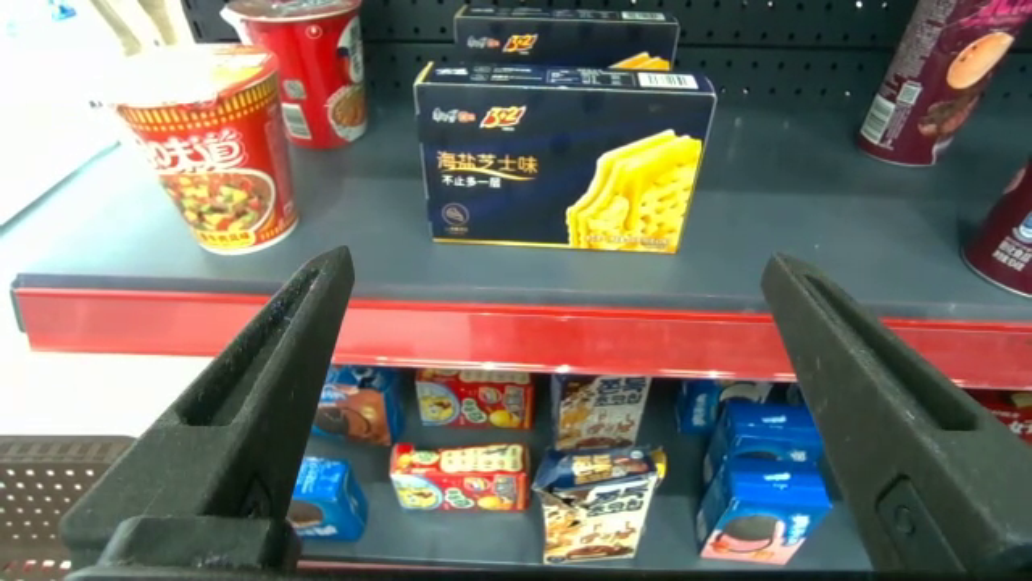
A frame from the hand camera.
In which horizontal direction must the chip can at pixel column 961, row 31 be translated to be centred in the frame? left
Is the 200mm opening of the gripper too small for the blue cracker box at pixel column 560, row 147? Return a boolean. false
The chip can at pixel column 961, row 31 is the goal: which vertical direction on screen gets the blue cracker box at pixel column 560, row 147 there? up
